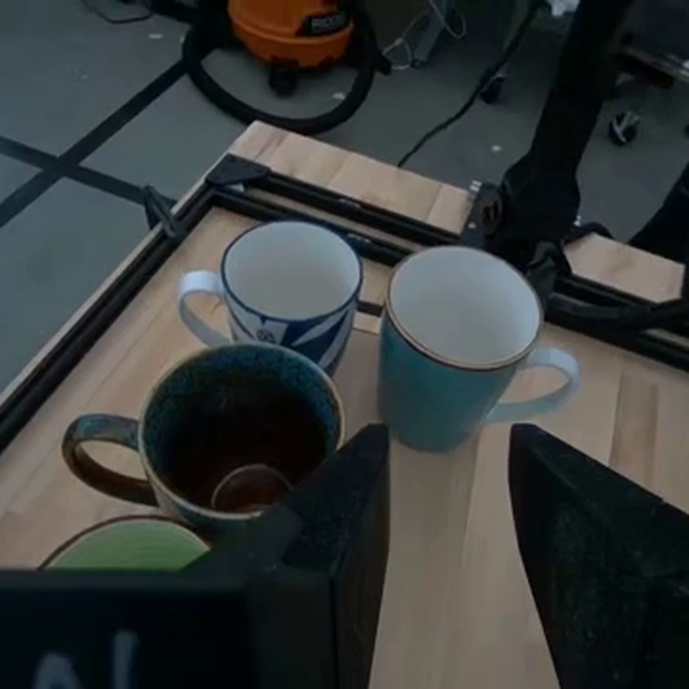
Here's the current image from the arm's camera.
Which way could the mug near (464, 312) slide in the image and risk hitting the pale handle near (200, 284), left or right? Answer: Left.
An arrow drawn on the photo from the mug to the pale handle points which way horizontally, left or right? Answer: Left.
